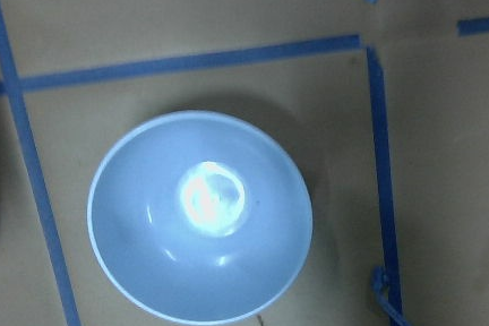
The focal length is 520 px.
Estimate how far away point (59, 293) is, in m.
0.390
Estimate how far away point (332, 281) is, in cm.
39.2
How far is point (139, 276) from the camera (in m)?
0.350
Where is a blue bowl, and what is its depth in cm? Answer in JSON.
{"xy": [200, 213], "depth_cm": 37.3}
